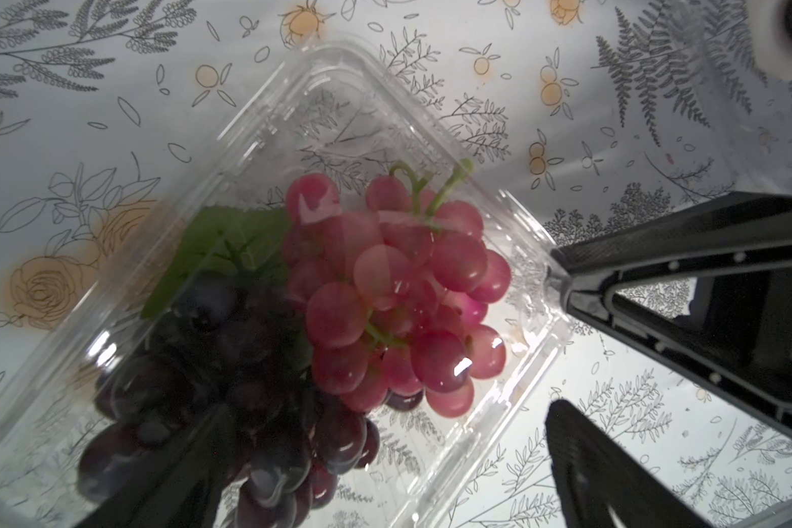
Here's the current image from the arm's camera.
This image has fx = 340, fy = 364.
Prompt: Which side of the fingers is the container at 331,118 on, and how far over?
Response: 2.6 cm left

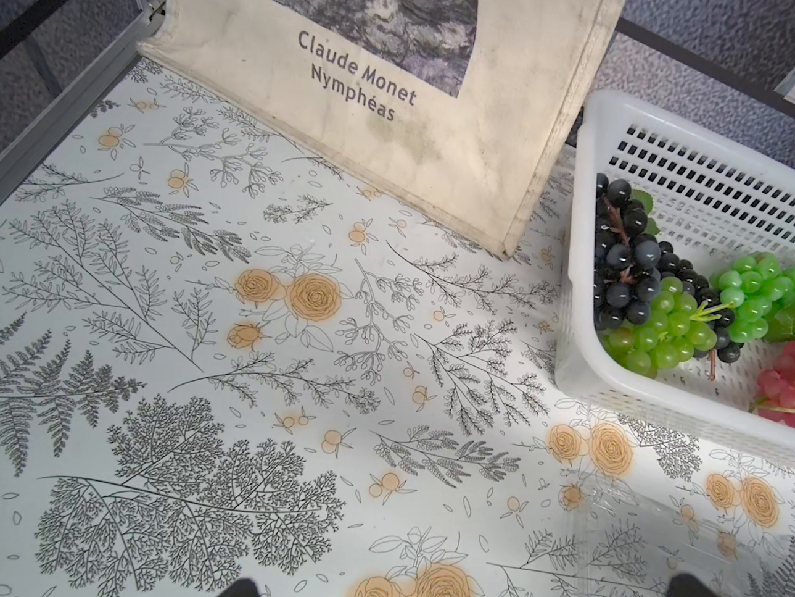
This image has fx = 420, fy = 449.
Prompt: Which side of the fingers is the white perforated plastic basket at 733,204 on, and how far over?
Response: 26.6 cm right

